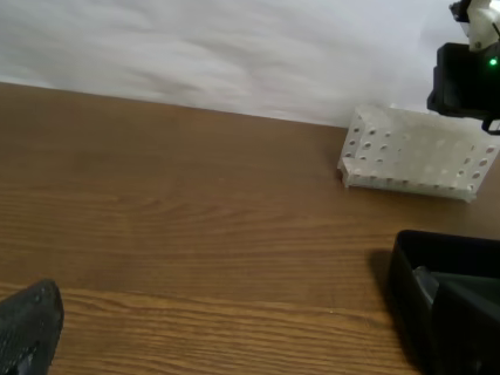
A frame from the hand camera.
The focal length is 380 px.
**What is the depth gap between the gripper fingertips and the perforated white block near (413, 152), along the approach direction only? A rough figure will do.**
Approx. 36 cm

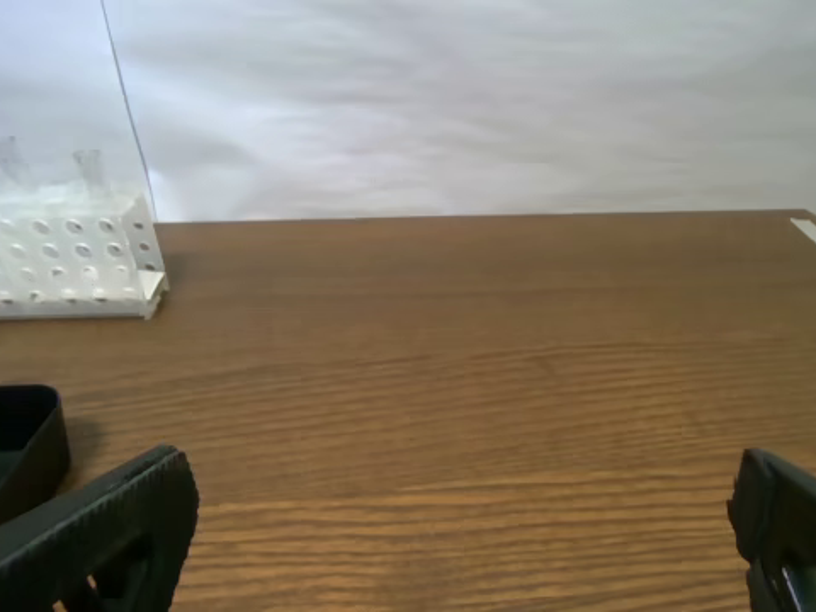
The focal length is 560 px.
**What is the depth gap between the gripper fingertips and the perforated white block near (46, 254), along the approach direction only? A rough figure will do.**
Approx. 27 cm

